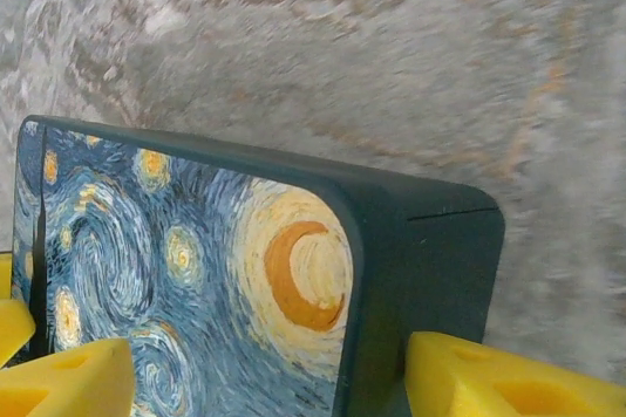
L/R offset from the gripper to the printed lid seen at <192, 278>: Left 20 millimeters.
the printed lid seen at <192, 278> offset from the fingertips along pointing direction: 27 millimeters.
